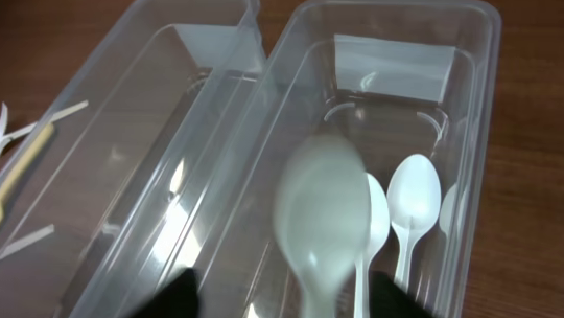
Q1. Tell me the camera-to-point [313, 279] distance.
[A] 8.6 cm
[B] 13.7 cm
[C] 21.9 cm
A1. C

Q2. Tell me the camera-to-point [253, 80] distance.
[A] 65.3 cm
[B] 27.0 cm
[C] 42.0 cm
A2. B

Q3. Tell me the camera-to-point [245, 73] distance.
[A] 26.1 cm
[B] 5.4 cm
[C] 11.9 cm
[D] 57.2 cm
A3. A

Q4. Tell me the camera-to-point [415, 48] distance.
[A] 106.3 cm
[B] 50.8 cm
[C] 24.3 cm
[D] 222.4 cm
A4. C

